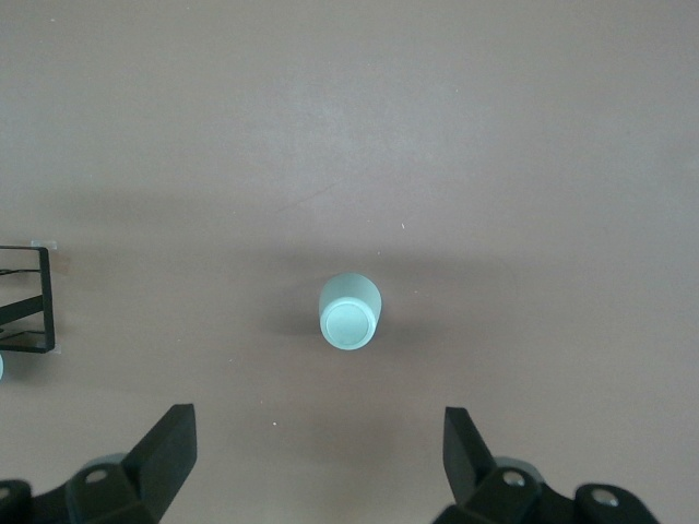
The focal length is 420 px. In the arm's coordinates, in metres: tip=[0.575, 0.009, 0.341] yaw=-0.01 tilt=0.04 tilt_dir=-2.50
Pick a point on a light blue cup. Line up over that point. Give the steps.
Light blue cup: pixel (351, 299)
Where the gripper would land: (348, 275)
Offset right in the image ≈ 0.004 m
Offset up in the image ≈ -0.013 m
Image right, in the arm's axes = (cos(yaw), sin(yaw)) = (cos(-0.01), sin(-0.01)) = (1.000, -0.010)
Image up, in the arm's axes = (-sin(yaw), cos(yaw)) = (0.010, 1.000)
Move = offset right × image right + offset up × image up = 0.004 × (1.000, -0.010) + (-0.013) × (0.010, 1.000) = (0.004, -0.013) m
Target = tip + move = (0.575, 0.009) + (0.004, -0.013) = (0.579, -0.004) m
Distance to move = √(0.004² + (-0.013)²) = 0.014 m
Lined up before the move (within 0.02 m)? 0.014 < 0.02, so yes
